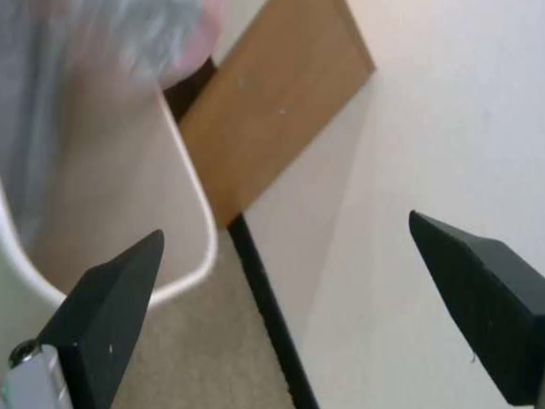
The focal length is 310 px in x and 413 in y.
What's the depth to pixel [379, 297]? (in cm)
60.5 cm.
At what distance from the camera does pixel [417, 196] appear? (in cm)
57.6 cm.
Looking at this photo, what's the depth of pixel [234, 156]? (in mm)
551 mm.
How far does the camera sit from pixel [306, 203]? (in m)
0.688 m.
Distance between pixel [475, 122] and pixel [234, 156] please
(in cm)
42.2 cm.
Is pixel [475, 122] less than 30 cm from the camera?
No.
